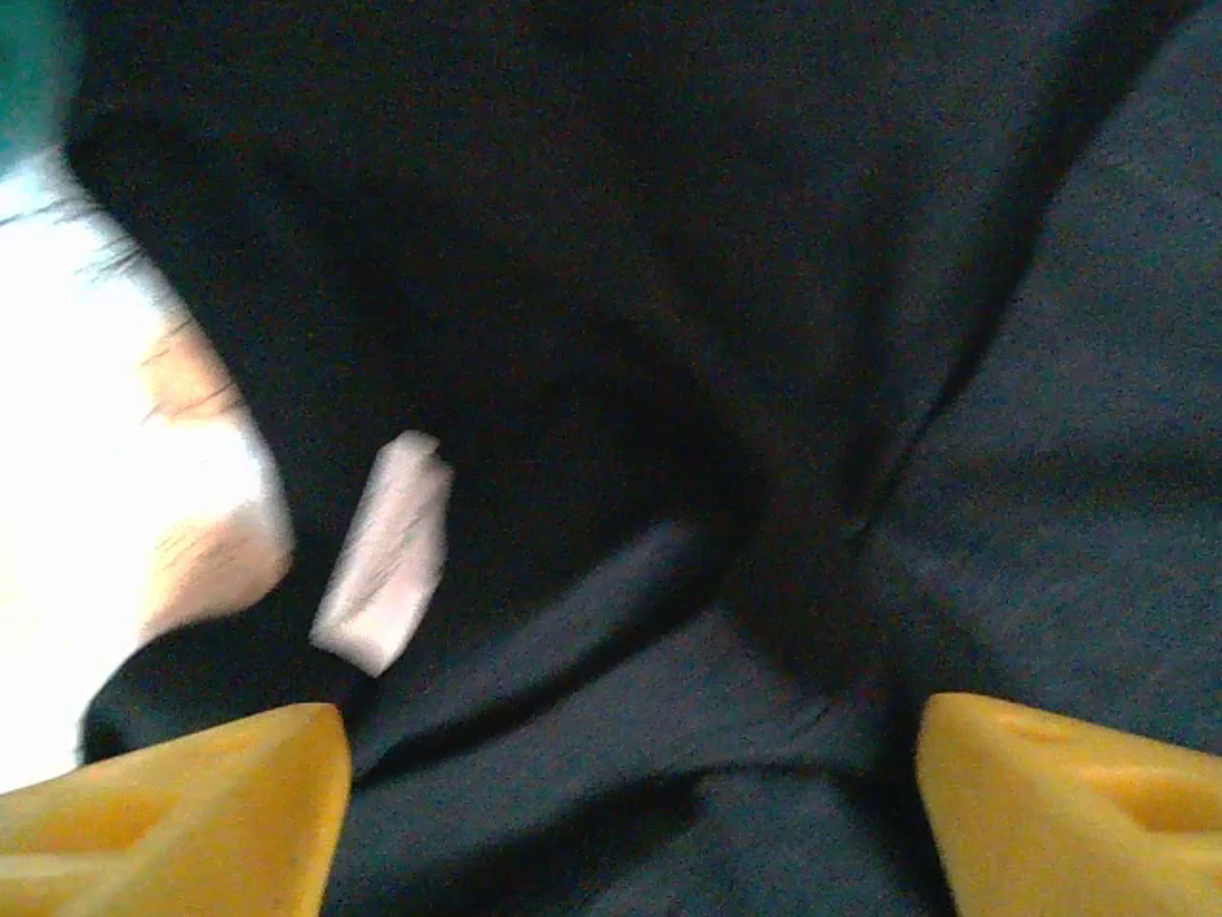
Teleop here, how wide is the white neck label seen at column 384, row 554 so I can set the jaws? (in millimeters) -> The white neck label seen at column 384, row 554: about 18 millimeters.
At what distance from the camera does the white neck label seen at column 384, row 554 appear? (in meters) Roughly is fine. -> Its depth is about 0.13 meters.
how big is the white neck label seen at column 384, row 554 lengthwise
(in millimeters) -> 43 millimeters end to end.
